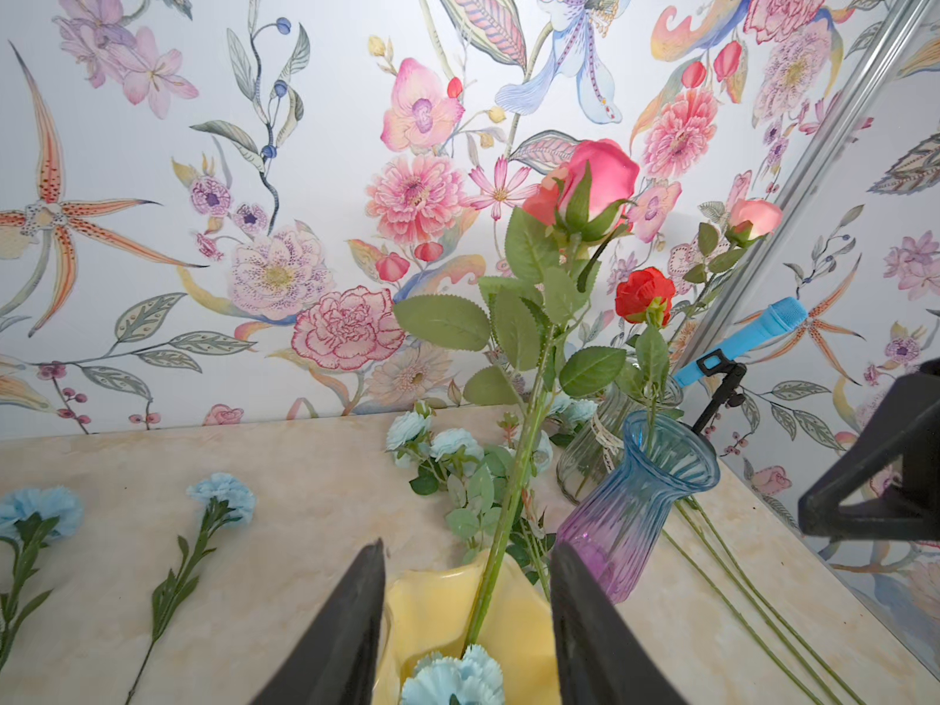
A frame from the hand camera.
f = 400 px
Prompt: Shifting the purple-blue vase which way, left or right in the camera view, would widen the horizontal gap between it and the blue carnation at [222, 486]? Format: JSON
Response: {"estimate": "right"}

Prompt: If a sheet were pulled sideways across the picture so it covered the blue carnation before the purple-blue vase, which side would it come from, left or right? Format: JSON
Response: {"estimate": "left"}

